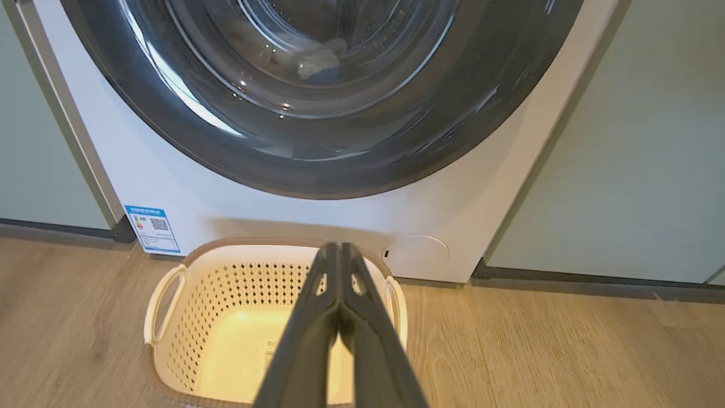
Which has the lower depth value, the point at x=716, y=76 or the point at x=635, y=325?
point at x=716, y=76
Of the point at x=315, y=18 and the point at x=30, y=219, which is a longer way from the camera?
point at x=30, y=219
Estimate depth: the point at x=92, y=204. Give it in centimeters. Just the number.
52.7
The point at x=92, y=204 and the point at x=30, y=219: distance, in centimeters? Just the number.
16.0
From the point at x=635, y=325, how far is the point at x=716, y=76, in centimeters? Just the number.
48.5
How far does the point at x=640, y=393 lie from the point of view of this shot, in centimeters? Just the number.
56.2
